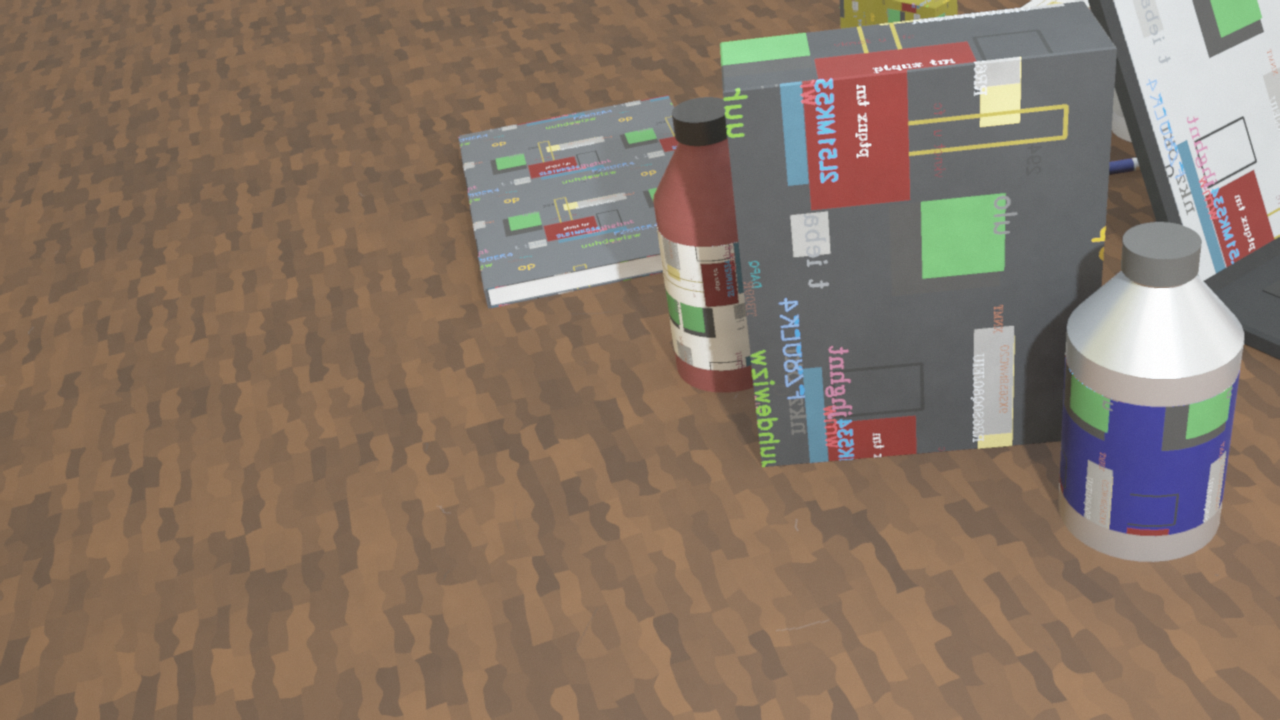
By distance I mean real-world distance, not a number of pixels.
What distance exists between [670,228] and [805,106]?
14.0cm

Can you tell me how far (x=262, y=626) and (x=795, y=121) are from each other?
1.109 feet

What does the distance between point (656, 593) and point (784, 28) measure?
68.8cm

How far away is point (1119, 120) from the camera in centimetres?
93.6

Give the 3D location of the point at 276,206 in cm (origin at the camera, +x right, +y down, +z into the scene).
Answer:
(-27.0, -11.4, 102.6)

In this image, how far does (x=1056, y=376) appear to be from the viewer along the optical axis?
26.04 inches

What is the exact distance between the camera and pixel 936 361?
2.160ft

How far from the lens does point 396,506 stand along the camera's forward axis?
2.332 feet

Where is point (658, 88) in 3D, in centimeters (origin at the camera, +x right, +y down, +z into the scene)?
(1.5, -21.9, 111.5)

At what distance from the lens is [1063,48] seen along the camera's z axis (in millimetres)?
574

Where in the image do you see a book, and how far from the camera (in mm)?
(568, 199), 941 mm

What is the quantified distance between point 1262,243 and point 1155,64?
4.84 inches

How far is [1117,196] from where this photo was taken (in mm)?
876

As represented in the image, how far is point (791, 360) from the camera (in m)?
0.660

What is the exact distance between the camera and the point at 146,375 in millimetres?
851

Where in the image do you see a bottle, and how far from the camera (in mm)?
[1149, 403], 562 mm

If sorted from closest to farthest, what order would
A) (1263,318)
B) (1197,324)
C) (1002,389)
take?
(1197,324) < (1002,389) < (1263,318)

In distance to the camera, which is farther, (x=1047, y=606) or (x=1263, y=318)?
(x=1263, y=318)

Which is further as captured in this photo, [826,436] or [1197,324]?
[826,436]
